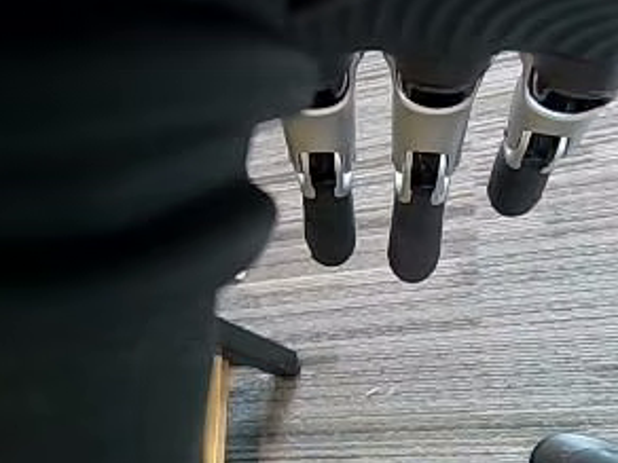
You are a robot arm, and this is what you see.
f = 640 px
what's the real distance the spot at pixel x=481, y=411 to the spot at pixel x=174, y=332
(Unit: cm) Digits only. 52.9
Which one is closer up, the spot at pixel x=174, y=332 or the spot at pixel x=413, y=142? spot at pixel x=174, y=332
The spot at pixel x=475, y=36 — depth (cm)? Digits only. 7.4
If you measured straight from the spot at pixel x=405, y=453 to the spot at pixel x=413, y=142 with a ruler, what would you get (cm)? Digits only. 47.2
